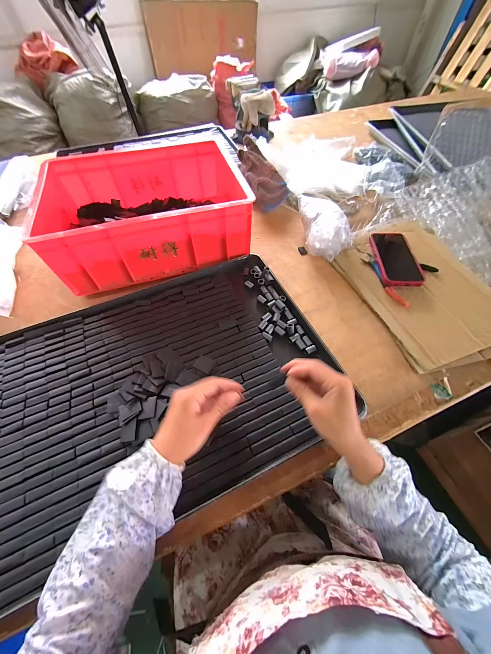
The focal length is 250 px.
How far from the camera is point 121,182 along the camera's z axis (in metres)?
0.62

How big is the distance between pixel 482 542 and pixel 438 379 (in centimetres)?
97.5

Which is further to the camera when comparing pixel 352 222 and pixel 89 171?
pixel 352 222

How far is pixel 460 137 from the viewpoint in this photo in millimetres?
630

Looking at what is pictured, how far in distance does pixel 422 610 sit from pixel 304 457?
0.18 m

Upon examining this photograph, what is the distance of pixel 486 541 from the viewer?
0.88m

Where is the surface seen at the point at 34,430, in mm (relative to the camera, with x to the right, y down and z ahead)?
(-315, 156, 373)

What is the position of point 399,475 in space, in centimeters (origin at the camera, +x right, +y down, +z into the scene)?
(18.4, 17.8, 29.8)

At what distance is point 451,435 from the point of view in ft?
2.81

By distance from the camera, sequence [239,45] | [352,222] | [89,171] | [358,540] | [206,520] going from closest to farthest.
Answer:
[206,520], [358,540], [89,171], [352,222], [239,45]

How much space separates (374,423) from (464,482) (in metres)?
0.80

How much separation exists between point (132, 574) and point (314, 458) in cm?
26.2

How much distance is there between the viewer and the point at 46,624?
22.8 cm

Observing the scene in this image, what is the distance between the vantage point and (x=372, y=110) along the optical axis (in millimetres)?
1154

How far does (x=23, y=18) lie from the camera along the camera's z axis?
1.59m

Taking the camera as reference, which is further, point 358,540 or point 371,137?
point 371,137

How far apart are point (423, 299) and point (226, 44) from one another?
262.7cm

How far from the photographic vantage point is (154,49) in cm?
193.8

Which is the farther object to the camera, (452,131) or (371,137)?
(371,137)

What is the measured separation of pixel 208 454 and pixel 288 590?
6.47 inches

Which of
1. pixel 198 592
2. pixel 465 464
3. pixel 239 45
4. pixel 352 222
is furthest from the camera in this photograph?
pixel 239 45

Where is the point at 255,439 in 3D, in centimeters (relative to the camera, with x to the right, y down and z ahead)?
(1.5, 16.7, 36.8)

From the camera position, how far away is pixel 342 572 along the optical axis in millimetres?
250
